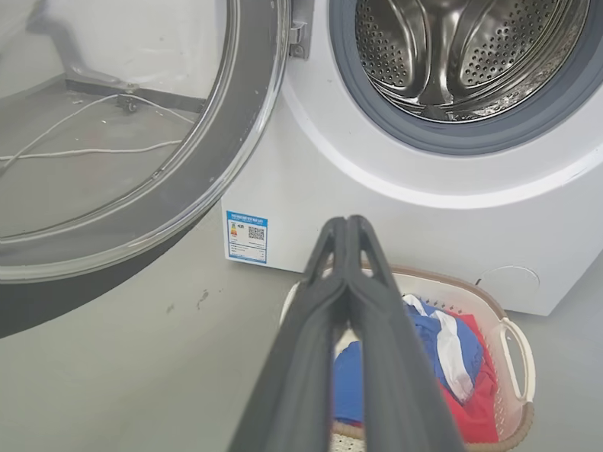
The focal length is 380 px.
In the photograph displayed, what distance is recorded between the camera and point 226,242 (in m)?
0.68

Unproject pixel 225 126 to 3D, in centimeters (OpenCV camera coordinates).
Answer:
(-6.9, -9.1, 35.2)

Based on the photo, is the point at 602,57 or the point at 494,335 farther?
the point at 494,335

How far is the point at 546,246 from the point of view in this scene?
54.0 centimetres

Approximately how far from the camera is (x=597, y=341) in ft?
2.10

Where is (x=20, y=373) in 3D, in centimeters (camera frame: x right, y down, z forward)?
(-38.7, 20.3, 58.3)

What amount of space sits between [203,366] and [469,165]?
489 millimetres

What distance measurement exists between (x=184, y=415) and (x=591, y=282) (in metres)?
0.83

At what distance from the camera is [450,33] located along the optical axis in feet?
2.36

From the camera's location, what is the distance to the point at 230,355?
609mm

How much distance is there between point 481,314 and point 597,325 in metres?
0.36

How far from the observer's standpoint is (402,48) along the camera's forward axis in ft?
2.48

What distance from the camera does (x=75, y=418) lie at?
1.768 ft

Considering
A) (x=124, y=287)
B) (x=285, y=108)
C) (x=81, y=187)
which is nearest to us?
(x=81, y=187)

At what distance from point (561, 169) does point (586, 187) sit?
0.137 feet

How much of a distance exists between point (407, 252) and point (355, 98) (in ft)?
0.89

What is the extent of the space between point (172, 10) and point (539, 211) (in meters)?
0.51

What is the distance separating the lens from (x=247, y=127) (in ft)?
1.11

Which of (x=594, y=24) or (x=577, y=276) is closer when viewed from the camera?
(x=594, y=24)

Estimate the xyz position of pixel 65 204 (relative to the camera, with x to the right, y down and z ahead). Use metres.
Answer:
(-0.175, -0.017, 0.307)

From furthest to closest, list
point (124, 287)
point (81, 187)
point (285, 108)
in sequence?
1. point (124, 287)
2. point (285, 108)
3. point (81, 187)

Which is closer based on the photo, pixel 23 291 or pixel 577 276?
pixel 23 291

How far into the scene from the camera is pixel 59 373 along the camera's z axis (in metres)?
0.58
